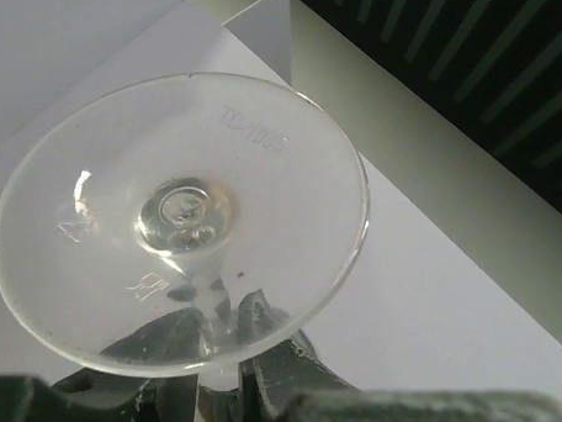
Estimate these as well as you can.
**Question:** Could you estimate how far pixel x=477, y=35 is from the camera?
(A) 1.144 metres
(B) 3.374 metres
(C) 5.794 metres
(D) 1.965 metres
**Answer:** D

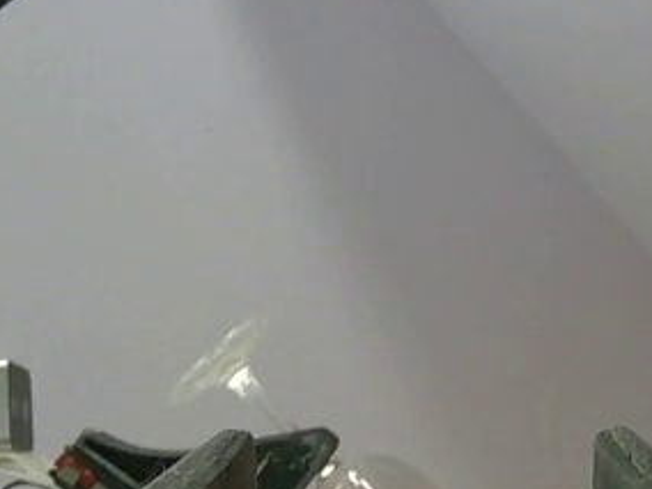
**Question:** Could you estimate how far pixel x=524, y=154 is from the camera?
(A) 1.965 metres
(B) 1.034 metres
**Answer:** B

